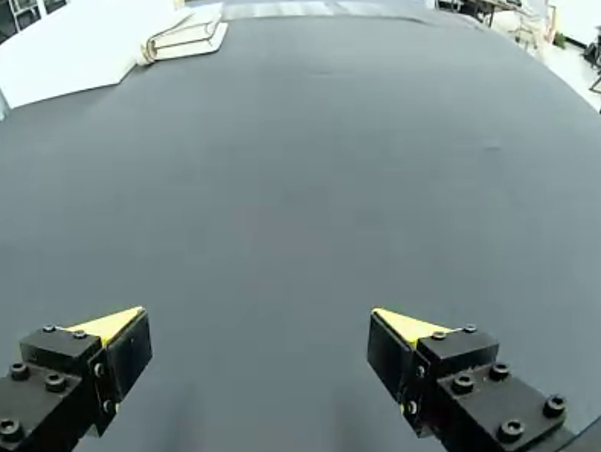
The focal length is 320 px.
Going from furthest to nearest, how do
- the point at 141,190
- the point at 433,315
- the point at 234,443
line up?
the point at 141,190
the point at 433,315
the point at 234,443

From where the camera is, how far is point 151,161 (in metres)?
0.327

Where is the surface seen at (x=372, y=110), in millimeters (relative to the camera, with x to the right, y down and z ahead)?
(98, -148, 396)

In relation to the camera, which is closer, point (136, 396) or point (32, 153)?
point (136, 396)

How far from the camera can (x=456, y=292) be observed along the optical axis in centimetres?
23.1

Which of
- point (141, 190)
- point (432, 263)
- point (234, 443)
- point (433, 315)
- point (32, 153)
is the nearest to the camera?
point (234, 443)

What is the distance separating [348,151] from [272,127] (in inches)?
3.79

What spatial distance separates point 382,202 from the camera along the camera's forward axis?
29.1 centimetres

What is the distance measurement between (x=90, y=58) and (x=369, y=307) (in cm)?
56.6

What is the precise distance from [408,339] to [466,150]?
0.333 meters

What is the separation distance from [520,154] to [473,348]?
0.393 meters

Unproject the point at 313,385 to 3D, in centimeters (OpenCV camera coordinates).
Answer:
(1.1, 10.2, 18.9)

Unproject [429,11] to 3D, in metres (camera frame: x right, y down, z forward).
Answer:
(0.476, -0.720, 0.875)

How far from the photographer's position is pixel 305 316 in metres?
0.220

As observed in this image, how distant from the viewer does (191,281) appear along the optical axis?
0.234m

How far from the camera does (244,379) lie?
189mm

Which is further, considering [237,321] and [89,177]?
[89,177]

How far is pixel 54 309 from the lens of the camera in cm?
20.5

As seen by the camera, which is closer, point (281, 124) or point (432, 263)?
point (432, 263)

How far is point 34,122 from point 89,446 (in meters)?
0.544

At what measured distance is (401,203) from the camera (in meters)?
0.290

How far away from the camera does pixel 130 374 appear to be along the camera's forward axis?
0.297ft

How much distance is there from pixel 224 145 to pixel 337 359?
9.91 inches
